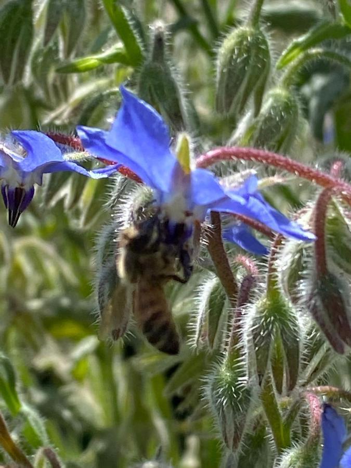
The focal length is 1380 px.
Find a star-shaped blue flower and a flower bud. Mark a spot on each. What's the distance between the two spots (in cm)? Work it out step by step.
Star-shaped blue flower: at (174, 180), depth ≈ 13.2 cm
Flower bud: at (111, 289), depth ≈ 13.8 cm
Gap in the image plane ≈ 1.2 cm
Depth gap = 13.8 - 13.2 = 0.6 cm
Straight-line distance = sqrt(gap in the image plane^2 + depth gap^2) = sqrt(1.2^2 + 0.6^2) = 1.3 cm
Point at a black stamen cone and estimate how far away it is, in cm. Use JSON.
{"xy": [15, 206], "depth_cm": 14.4}
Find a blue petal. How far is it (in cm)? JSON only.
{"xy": [138, 143], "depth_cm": 12.5}
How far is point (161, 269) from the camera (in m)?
0.13
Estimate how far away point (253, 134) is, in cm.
17.0
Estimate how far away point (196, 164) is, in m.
0.13
